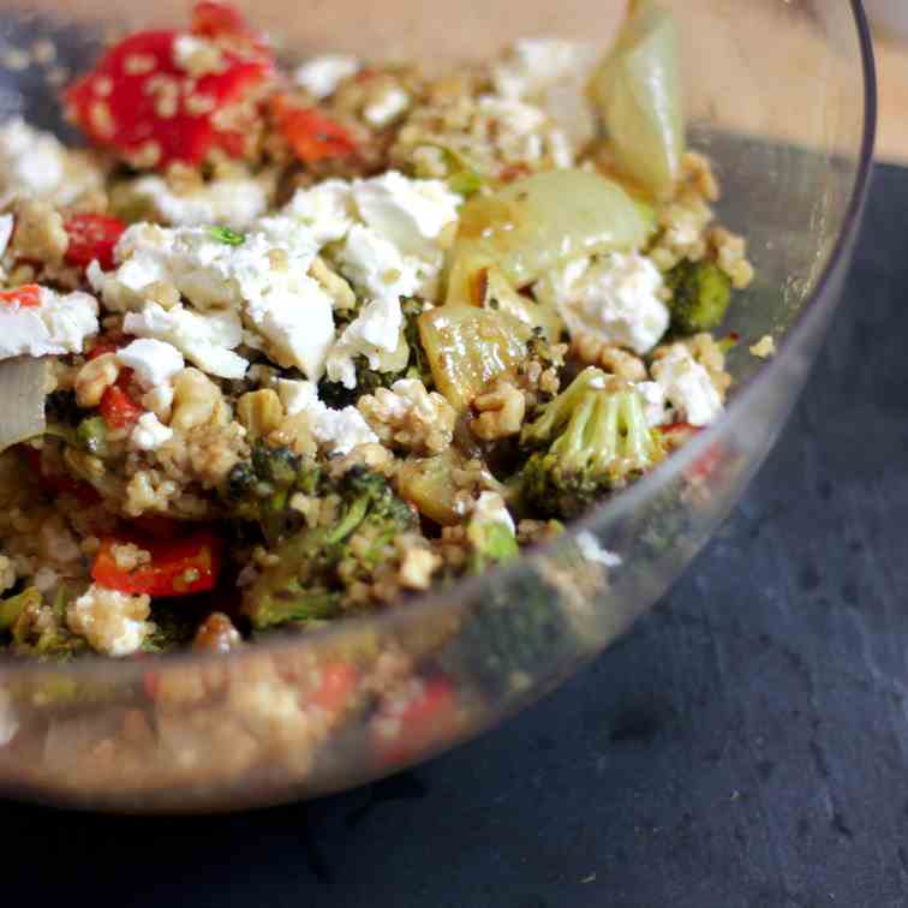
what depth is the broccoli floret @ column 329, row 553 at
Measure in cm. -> ~35.5 cm
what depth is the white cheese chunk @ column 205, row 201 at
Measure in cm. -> ~43.2 cm
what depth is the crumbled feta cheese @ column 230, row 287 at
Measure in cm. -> ~38.0 cm
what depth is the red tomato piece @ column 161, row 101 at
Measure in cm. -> ~46.6 cm
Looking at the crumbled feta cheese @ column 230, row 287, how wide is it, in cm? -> ~3.0 cm
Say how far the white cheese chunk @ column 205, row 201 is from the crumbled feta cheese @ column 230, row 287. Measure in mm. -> ~58 mm
